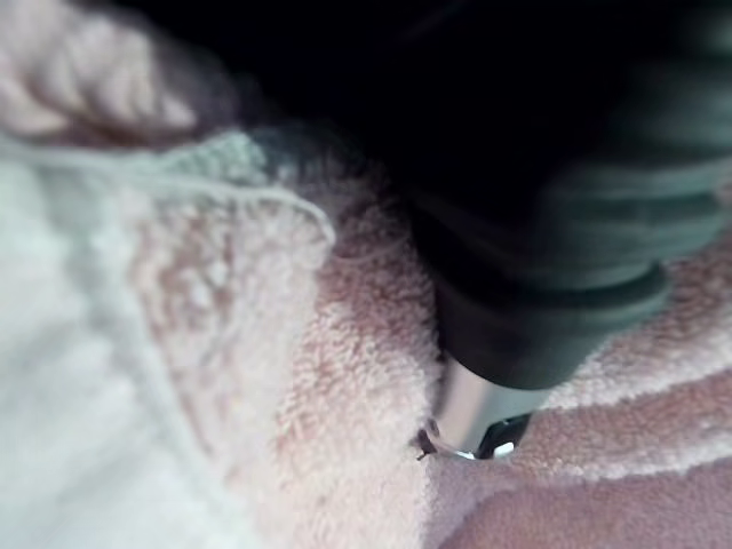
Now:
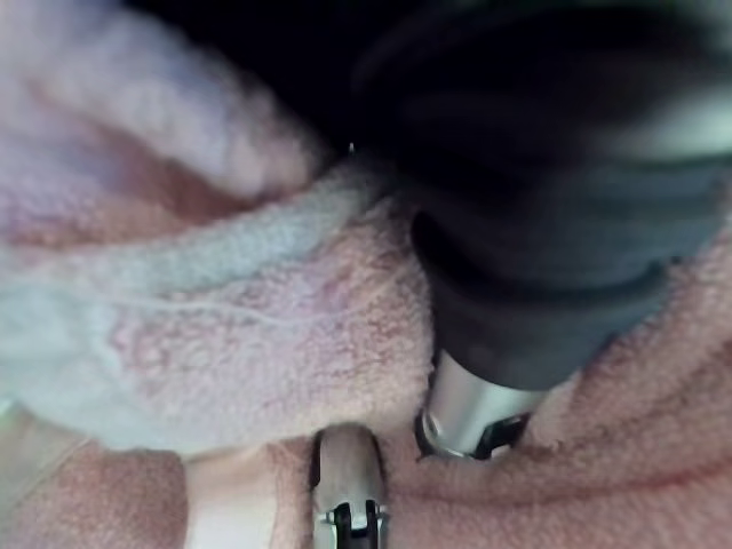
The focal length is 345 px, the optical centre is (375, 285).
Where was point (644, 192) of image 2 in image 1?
moved
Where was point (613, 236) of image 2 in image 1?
moved
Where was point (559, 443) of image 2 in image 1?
moved
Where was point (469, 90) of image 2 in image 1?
moved
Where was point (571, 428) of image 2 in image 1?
moved
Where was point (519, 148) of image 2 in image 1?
moved
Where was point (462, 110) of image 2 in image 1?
moved
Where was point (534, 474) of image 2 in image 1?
moved
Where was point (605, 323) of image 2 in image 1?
on the gripper
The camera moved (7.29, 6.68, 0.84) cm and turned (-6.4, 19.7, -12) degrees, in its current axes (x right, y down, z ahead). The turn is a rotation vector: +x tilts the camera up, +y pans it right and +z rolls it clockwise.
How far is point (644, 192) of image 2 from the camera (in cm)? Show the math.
Match in image 1: it moved, so can't triangulate
Depth ≈ 6.6 cm
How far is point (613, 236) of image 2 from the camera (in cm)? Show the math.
Match in image 1: it moved, so can't triangulate
Depth ≈ 6.8 cm
